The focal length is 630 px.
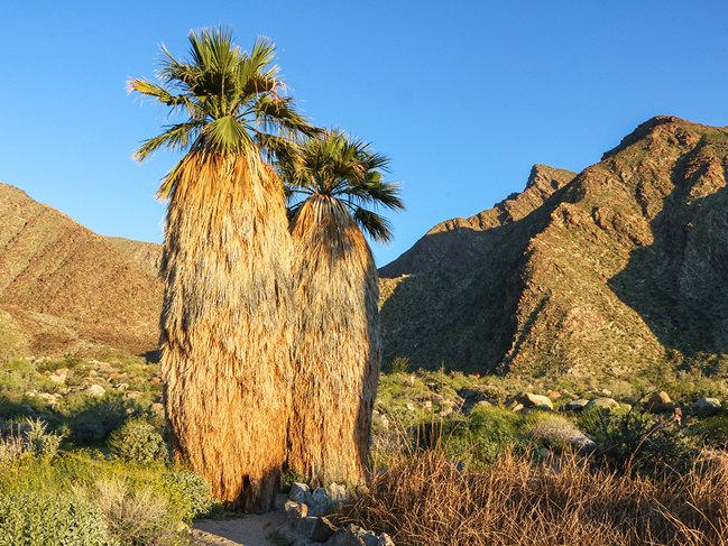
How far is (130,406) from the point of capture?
21735mm

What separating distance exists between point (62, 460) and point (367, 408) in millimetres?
4925

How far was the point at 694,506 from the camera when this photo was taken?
603 cm

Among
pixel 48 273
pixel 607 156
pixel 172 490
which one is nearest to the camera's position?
pixel 172 490

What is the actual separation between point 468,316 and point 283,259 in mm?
42260

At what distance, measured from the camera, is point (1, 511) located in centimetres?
610

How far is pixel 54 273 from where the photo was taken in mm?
54330

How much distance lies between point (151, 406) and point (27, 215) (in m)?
46.6

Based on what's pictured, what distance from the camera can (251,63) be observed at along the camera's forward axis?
10.3m

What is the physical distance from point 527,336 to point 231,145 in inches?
1340

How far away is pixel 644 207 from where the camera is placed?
51973 mm

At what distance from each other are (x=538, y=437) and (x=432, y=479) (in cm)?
911

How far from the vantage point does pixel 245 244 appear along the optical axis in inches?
395

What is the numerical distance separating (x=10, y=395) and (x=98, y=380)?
6.19 metres

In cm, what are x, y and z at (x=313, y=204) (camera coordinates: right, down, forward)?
(-92, -125, 1153)

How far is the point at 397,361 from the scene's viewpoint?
4044 cm

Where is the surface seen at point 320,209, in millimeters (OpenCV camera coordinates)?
(-798, -1168, 11504)

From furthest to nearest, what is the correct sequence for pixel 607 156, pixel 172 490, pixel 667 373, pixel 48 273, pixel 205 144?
pixel 607 156 > pixel 48 273 > pixel 667 373 > pixel 205 144 > pixel 172 490

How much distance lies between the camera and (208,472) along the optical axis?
9.84m

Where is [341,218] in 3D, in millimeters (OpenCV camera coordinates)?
(-412, -1012, 11593)

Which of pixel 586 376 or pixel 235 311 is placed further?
pixel 586 376

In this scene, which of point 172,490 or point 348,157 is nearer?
point 172,490

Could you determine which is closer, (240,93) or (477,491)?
(477,491)
